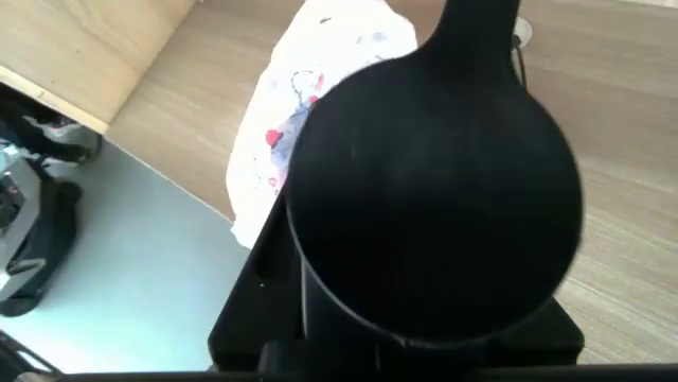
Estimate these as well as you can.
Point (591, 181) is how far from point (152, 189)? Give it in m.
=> 1.60 m
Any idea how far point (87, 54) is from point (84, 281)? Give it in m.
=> 1.28 m
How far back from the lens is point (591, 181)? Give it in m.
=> 0.38 m
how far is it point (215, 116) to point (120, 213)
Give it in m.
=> 1.25 m
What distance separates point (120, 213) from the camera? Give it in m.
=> 1.54 m
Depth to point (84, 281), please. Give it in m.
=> 1.49 m
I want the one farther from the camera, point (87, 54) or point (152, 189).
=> Point (152, 189)
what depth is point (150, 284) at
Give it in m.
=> 1.38 m
